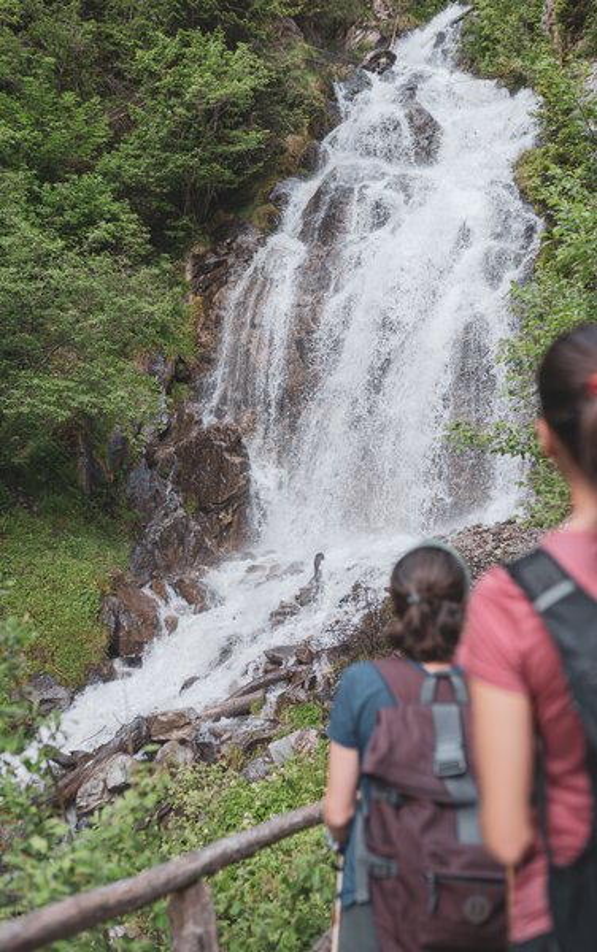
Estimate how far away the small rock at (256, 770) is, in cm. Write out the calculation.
Edge pixels: (243, 777), (271, 760)
Physical span ≈ 33.2 cm
Span in the image = √((271 − 243)² + (777 − 760)²) = 33 px
Focal length ≈ 710 px
Distance from the camera = focal length × physical span ÷ span in the image = 710 × 33.2 ÷ 33 = 714.3 cm
